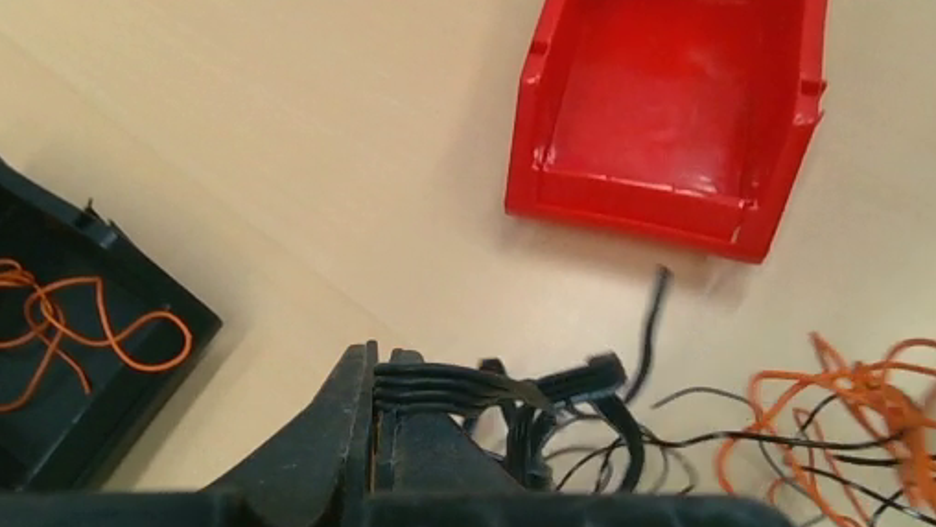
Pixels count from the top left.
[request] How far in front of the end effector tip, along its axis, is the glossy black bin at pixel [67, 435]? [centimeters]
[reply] 6.2 cm
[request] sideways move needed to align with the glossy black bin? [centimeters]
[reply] Left: 14.3 cm
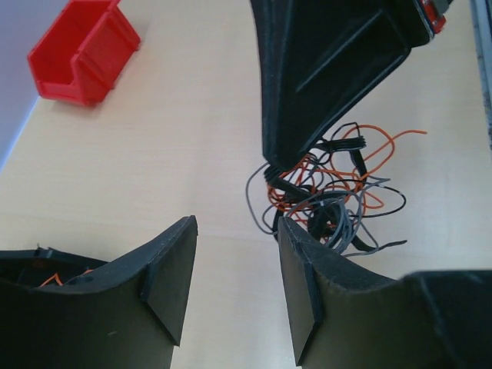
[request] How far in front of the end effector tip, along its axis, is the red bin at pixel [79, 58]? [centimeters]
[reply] 35.2 cm
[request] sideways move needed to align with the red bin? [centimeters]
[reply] Left: 24.5 cm
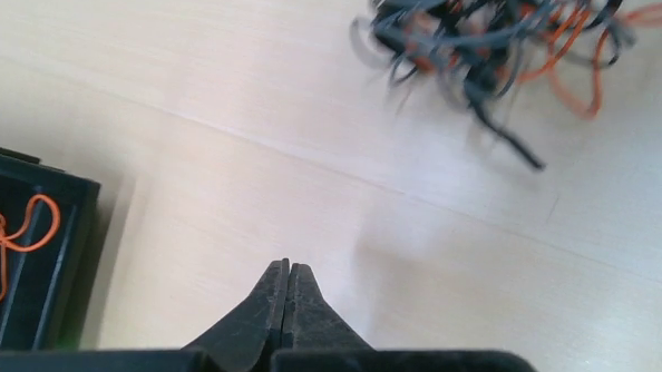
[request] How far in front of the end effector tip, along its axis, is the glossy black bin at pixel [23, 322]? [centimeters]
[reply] 2.0 cm
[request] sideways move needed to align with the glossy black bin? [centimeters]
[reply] Left: 14.3 cm
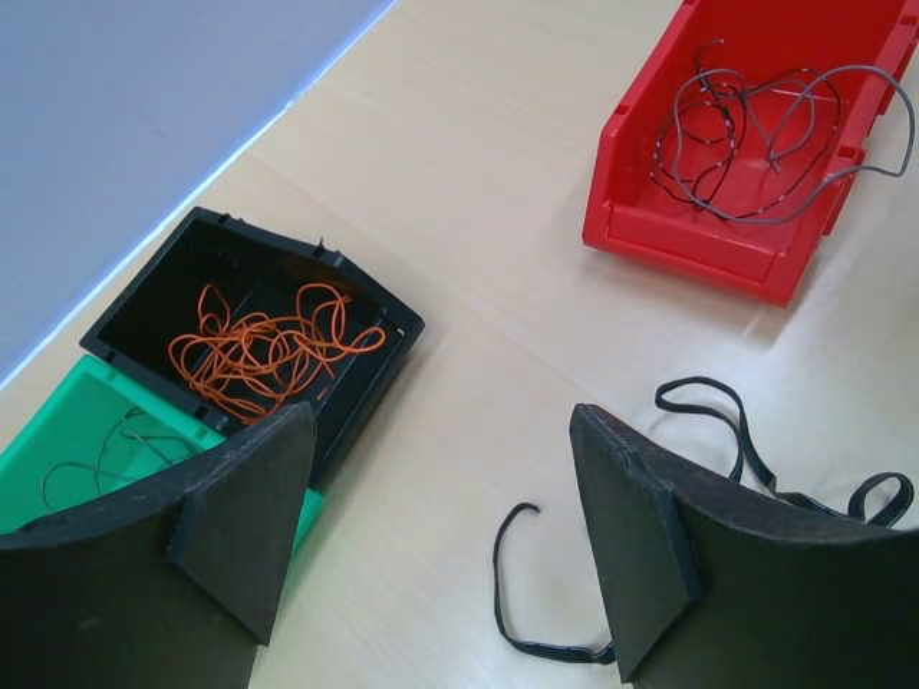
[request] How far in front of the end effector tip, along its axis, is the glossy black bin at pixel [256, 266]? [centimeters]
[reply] 22.4 cm
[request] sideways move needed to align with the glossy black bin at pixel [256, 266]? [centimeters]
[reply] Left: 14.4 cm
